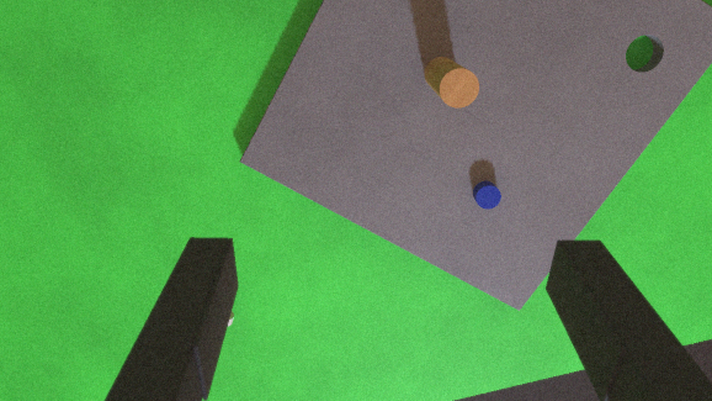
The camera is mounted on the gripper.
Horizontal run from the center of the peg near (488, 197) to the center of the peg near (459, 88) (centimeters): 5.9 centimetres
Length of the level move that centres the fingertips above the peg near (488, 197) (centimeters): 5.9 centimetres
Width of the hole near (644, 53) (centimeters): 1.6 centimetres
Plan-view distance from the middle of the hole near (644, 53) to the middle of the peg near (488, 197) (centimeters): 8.8 centimetres
